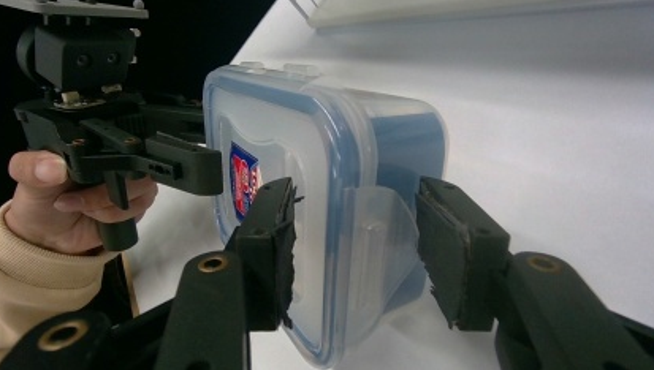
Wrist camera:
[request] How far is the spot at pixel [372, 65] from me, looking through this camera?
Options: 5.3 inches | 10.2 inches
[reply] 10.2 inches
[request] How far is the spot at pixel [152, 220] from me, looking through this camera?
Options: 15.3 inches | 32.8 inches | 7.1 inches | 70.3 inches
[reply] 15.3 inches
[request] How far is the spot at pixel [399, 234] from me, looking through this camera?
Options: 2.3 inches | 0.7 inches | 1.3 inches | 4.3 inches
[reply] 4.3 inches
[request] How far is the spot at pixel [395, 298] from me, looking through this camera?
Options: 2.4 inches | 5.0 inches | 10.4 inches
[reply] 5.0 inches
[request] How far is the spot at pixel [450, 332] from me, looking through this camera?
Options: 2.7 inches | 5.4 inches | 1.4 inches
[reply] 5.4 inches
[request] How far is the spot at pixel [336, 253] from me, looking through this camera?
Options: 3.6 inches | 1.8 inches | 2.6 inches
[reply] 3.6 inches
